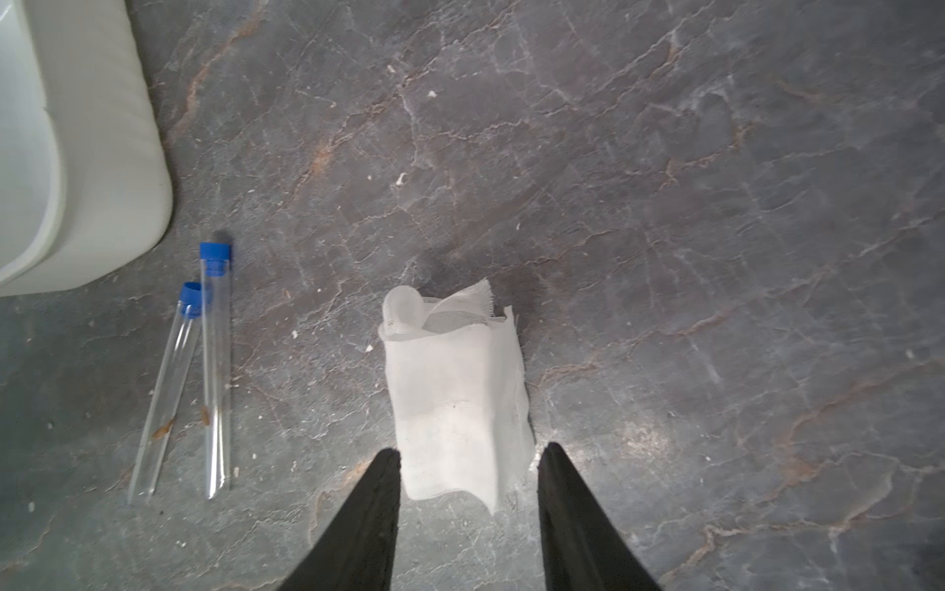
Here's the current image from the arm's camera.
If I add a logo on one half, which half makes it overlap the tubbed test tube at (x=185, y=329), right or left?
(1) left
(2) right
1
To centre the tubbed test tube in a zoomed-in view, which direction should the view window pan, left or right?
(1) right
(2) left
2
